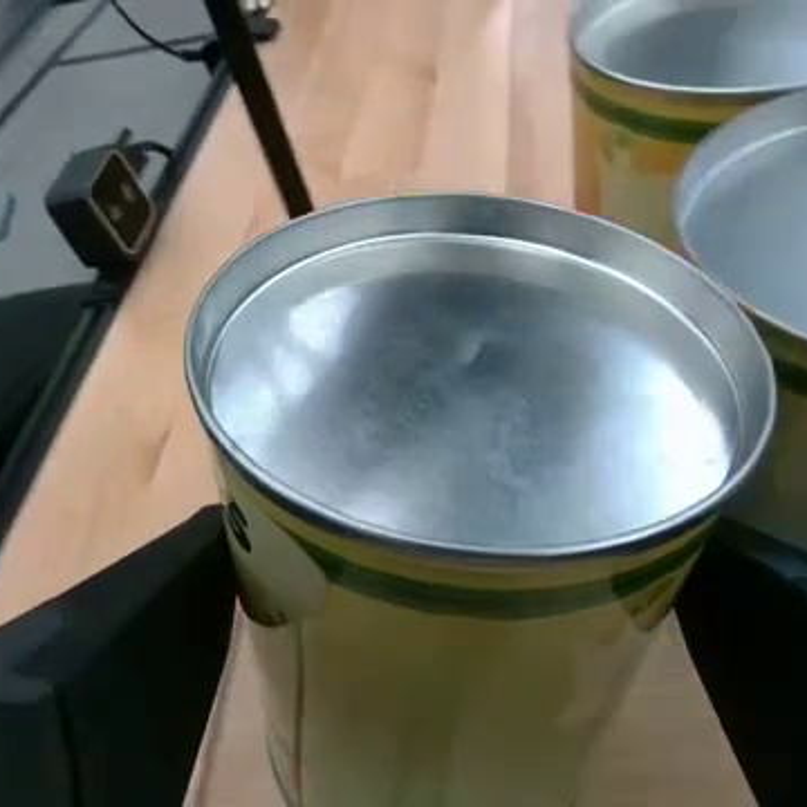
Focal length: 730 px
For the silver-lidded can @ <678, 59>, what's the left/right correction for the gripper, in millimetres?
50 millimetres to the right
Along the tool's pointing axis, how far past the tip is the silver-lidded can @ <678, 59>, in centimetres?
approx. 7.6 centimetres
